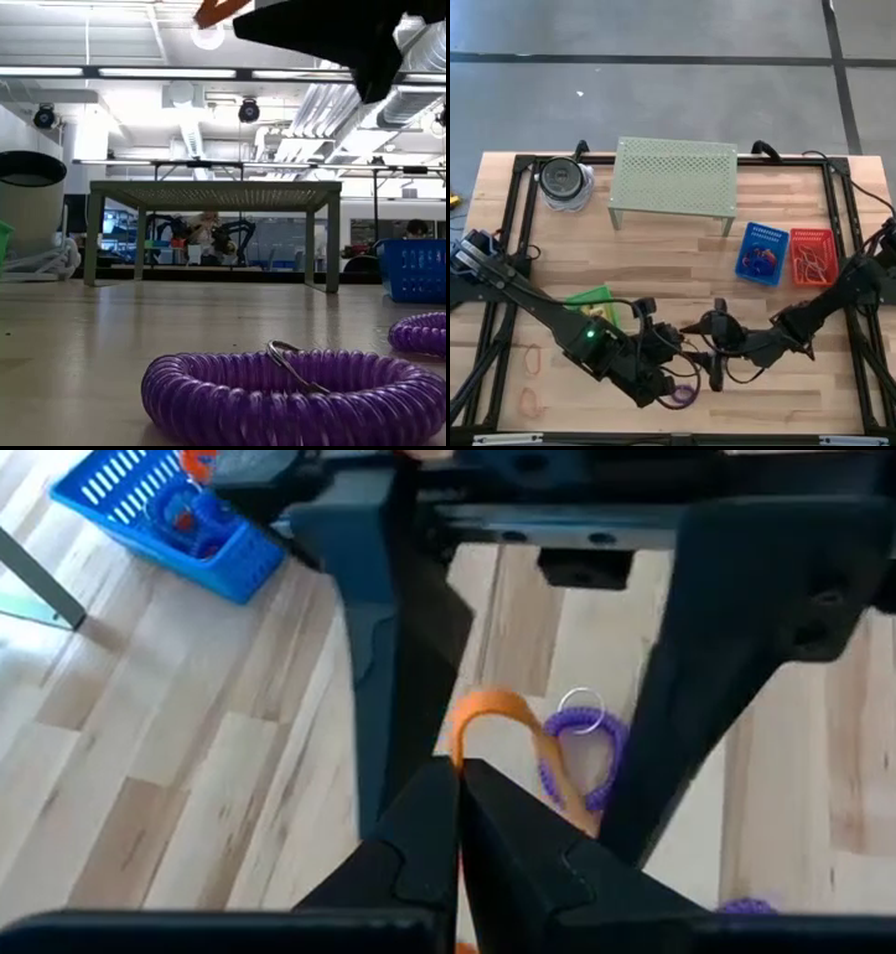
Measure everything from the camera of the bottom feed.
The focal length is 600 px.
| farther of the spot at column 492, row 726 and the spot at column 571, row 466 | The spot at column 492, row 726 |
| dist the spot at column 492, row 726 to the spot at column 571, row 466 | 20cm |
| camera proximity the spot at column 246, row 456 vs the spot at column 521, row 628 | The spot at column 246, row 456 |
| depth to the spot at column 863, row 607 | 11cm |
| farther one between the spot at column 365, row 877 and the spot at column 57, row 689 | The spot at column 57, row 689 |
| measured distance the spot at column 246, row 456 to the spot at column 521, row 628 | 22cm |
